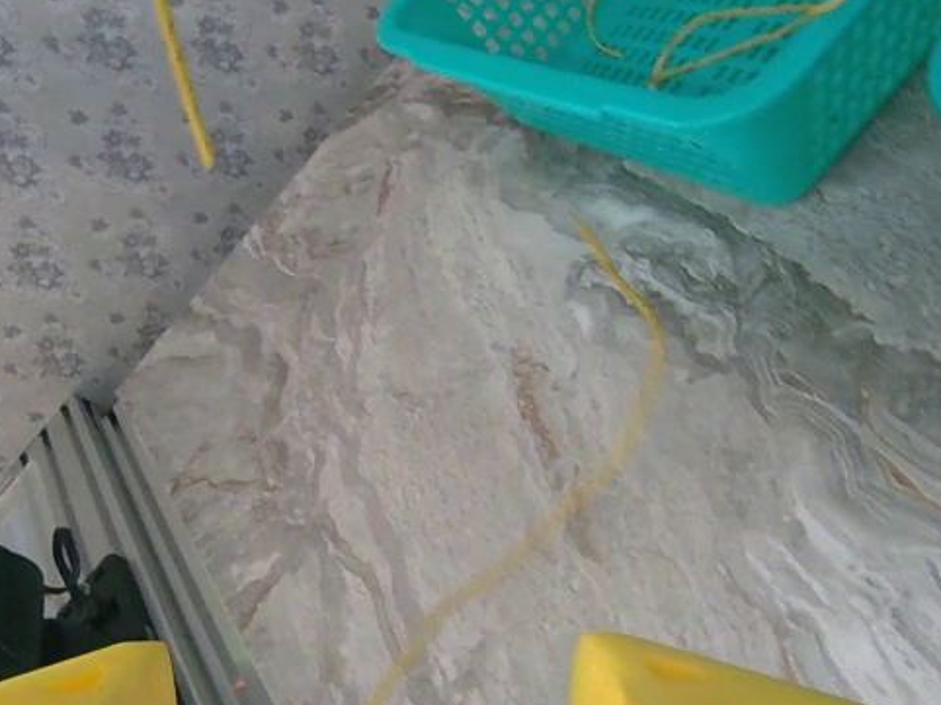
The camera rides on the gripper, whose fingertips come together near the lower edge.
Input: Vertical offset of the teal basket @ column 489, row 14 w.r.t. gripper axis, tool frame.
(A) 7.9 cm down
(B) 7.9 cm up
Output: (B) 7.9 cm up
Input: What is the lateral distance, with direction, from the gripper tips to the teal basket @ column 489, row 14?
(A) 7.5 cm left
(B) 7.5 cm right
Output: (B) 7.5 cm right
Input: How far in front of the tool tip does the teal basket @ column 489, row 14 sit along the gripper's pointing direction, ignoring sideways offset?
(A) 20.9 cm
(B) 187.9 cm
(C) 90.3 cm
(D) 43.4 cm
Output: (D) 43.4 cm
